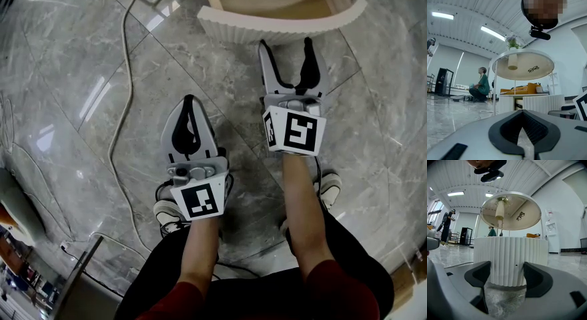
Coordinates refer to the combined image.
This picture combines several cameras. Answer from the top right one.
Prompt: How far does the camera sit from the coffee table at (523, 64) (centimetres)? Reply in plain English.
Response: About 49.1cm from the camera.

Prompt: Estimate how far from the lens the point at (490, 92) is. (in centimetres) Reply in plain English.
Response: Looks like 296.8cm.

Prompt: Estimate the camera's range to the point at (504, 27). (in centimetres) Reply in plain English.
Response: 201.9cm.

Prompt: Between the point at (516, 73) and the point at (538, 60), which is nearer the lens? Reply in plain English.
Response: the point at (538, 60)

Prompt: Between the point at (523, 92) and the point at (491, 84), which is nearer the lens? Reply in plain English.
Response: The point at (523, 92), it seems.

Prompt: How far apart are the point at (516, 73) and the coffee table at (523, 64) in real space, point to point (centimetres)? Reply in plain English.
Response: I'd say 19.9cm.

